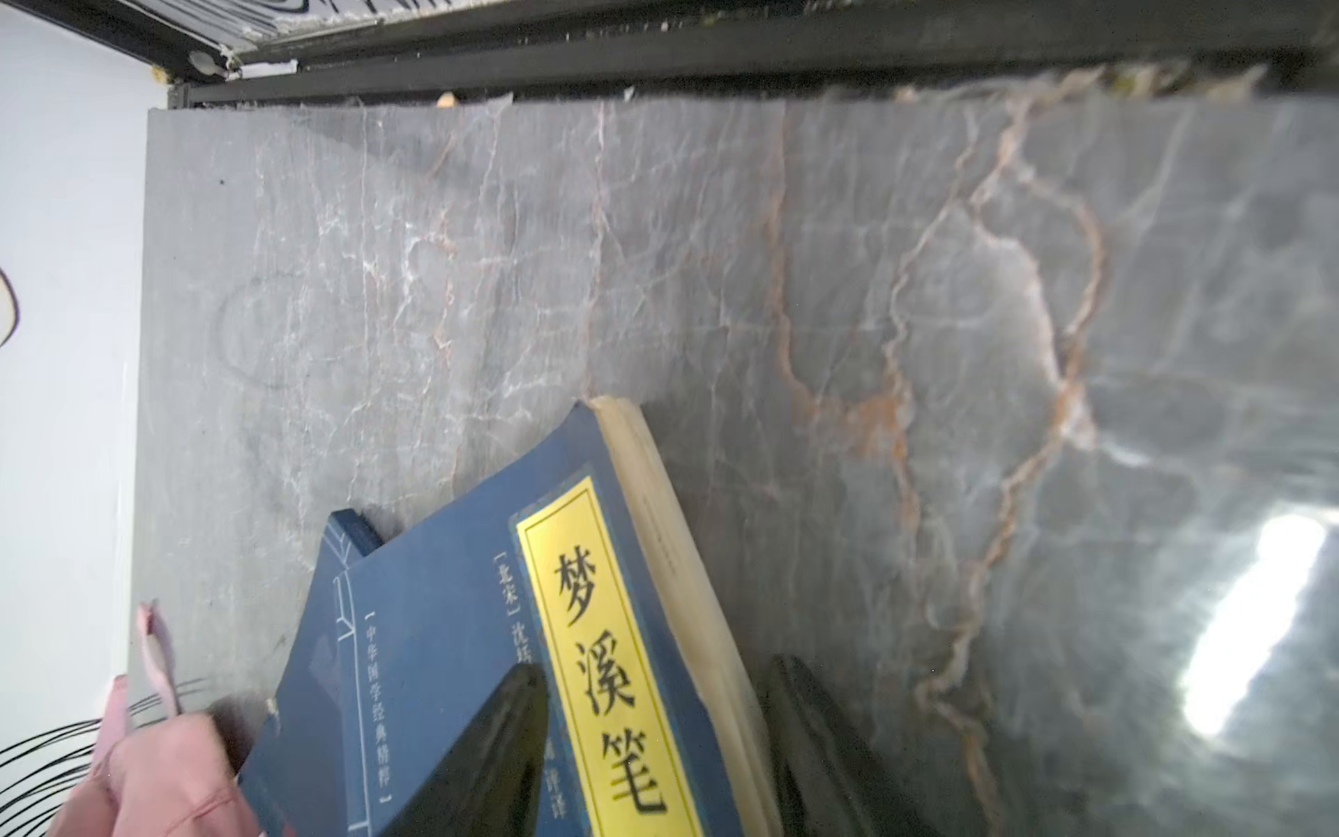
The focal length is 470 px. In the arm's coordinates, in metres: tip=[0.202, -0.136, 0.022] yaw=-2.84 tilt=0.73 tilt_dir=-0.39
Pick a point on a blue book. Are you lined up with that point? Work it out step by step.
Blue book: pixel (441, 609)
Where the gripper would land, going straight down: (649, 682)
Offset right in the picture ≈ -0.065 m
Offset up in the picture ≈ 0.000 m
Picture right, in the arm's axes = (cos(yaw), sin(yaw)) = (cos(-2.84), sin(-2.84)) = (-0.955, -0.297)
Picture up, in the arm's axes = (-sin(yaw), cos(yaw)) = (0.297, -0.955)
Move = offset right · picture right + offset up · picture up = -0.065 · (-0.955, -0.297) + 0.000 · (0.297, -0.955) = (0.062, 0.019) m
Target = tip + move = (0.202, -0.136) + (0.062, 0.019) = (0.264, -0.117) m
Distance to move = √(0.062² + 0.019²) = 0.065 m
Lined up (within 0.02 m)? 0.065 ≥ 0.02, so no
